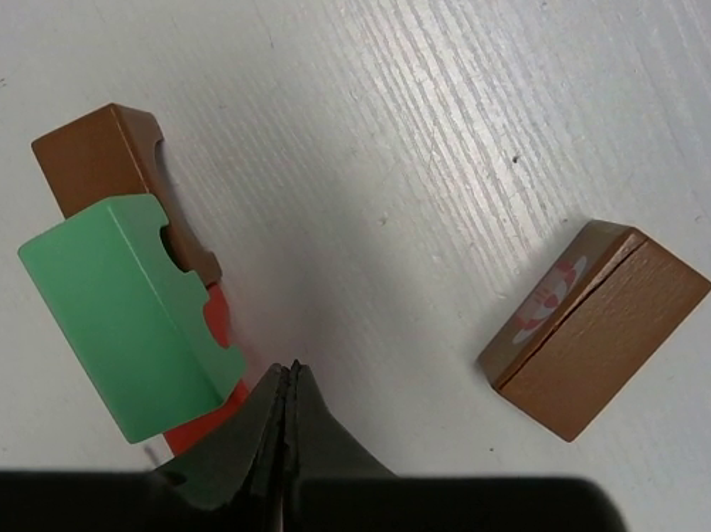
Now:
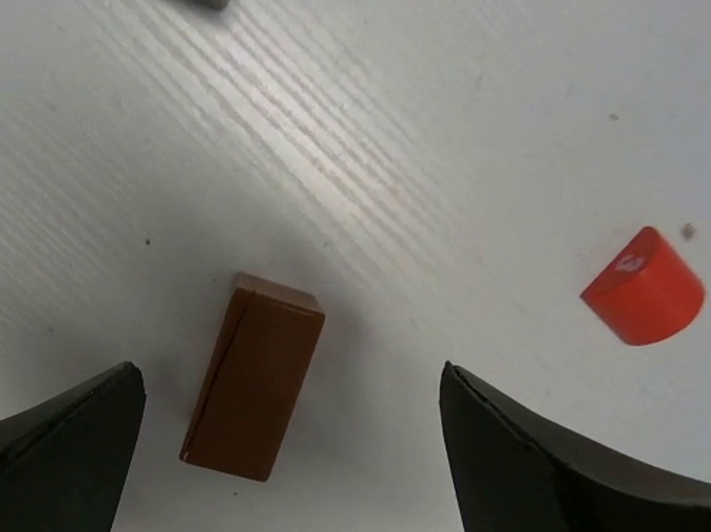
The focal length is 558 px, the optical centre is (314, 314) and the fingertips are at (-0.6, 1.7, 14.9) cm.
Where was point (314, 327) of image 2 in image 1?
[701, 294]
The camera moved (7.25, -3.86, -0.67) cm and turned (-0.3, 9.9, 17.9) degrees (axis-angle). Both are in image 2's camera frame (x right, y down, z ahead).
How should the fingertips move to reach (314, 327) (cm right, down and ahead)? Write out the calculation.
Match in image 1: (701, 294)
Lens distortion: small
Without the rotation = (701, 294) rotated by (0.3, -9.9, -17.9) degrees = (552, 200)
Parallax in x = 552 - 314 = 238 px
Pixels from centre = 552 - 314 = 238 px
Depth = (focal length * move right - pixels from centre * move ahead) / parallax = (558 * 7.25 - 238 * (-0.67)) / 238 = (4045.5 - (-159.46)) / 238 = 4204.96 / 238 = 17.7 cm
Right of the camera = (x - centre x) * depth / focal length = (314 - 314) * 17.7 / 558 = 0.0 cm
Down from the camera = (y - centre y) * depth / focal length = (327 - 314) * 17.7 / 558 = 0.4 cm
From the fingertips = (right, down, depth) - fingertips = (0.0, 0.4, 17.7) - (-0.6, 1.7, 14.9) = (0.6, -1.3, 2.8) cm
Between the fingers? no
